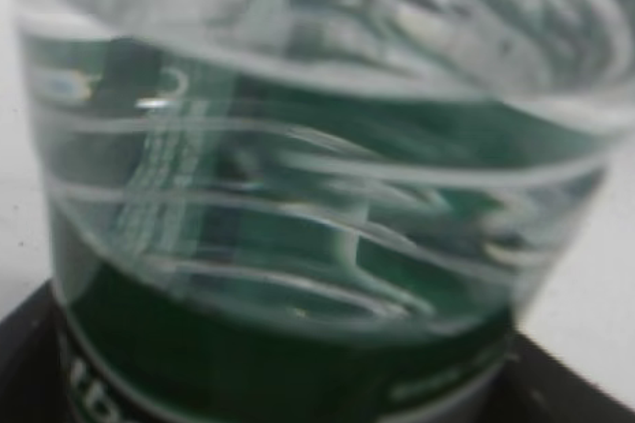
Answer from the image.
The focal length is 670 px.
How should I move, left or right, to get my gripper in line with the bottle at (x=337, y=85)? Tell me briefly. From what I can see, right.
would 19 cm of forward travel leave the gripper short of the bottle at (x=337, y=85) no
